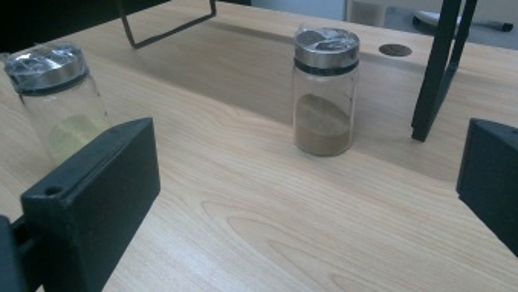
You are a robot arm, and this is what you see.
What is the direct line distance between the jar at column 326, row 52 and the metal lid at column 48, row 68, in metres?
The direct distance between the jar at column 326, row 52 and the metal lid at column 48, row 68 works out to 0.234 metres.
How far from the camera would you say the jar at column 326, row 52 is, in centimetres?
In this image, the depth of the jar at column 326, row 52 is roughly 28.8 centimetres.
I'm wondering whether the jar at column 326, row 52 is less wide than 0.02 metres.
no
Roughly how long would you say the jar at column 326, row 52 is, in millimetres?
The span of the jar at column 326, row 52 along its longest direction is 124 millimetres.
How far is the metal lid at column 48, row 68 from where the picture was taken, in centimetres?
The depth of the metal lid at column 48, row 68 is 27.6 centimetres.
